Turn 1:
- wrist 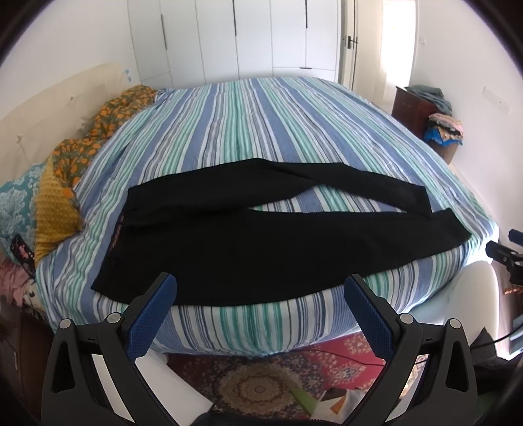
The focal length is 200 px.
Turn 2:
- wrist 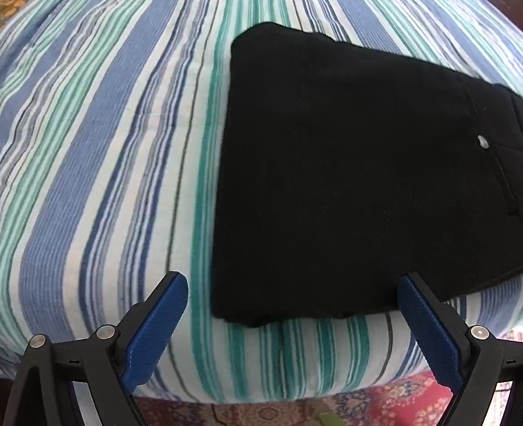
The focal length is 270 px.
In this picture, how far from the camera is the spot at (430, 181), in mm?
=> 134 mm
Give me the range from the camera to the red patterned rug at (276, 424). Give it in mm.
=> 475 mm
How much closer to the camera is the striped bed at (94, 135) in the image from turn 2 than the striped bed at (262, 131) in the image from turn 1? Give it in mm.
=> 508 mm
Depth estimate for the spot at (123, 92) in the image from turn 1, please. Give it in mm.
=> 1003 mm
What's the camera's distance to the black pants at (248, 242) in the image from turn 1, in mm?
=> 386 mm
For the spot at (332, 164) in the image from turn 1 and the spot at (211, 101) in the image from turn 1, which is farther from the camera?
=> the spot at (211, 101) in the image from turn 1
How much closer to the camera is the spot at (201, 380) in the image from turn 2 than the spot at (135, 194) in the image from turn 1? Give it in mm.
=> 377 mm
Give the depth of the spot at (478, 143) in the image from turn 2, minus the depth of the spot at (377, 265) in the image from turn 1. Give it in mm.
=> -175 mm
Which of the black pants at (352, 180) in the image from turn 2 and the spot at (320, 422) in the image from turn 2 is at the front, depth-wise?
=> the black pants at (352, 180) in the image from turn 2
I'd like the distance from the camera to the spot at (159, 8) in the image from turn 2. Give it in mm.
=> 318 mm
